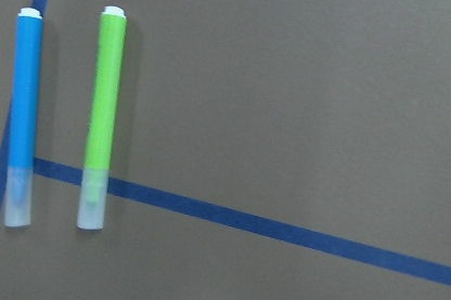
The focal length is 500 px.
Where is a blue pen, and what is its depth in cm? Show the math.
Position in the image: (28, 40)
Endpoints: (16, 225), (30, 8)
Span in the image = sqrt((30 - 16)**2 + (225 - 8)**2) = 217 px
Real span ~ 13.3 cm
Distance from the camera = focal length * real span / span in the image = 500 * 13.3 / 217 = 30.6 cm
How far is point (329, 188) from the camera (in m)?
0.284
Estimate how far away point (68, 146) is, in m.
0.305
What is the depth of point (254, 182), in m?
0.290
